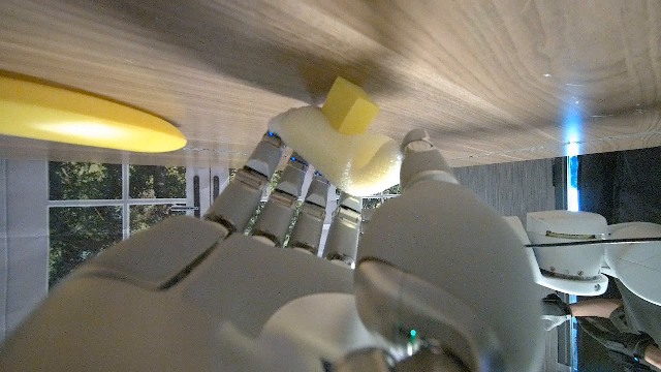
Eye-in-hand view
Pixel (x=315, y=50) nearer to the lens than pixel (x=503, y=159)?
yes
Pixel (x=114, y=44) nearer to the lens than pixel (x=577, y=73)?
yes
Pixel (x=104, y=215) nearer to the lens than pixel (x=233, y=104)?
no
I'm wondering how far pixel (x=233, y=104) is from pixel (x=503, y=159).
69.2 centimetres
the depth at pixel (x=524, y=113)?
25.1 centimetres
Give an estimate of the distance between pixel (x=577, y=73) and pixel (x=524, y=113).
8.8 centimetres
